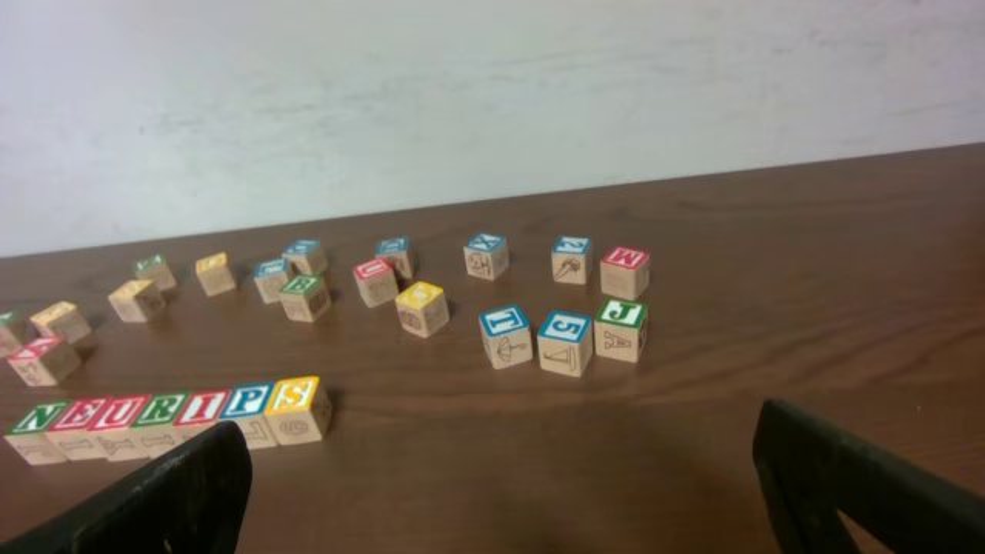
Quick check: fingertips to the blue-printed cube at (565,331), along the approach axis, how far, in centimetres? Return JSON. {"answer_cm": 21.9}
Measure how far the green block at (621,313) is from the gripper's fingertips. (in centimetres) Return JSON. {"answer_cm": 26.5}
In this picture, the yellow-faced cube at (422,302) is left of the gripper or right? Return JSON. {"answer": "left"}
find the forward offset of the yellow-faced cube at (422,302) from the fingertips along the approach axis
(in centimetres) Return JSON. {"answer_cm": 27.4}
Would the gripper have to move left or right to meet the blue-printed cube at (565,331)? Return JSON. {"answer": "right"}
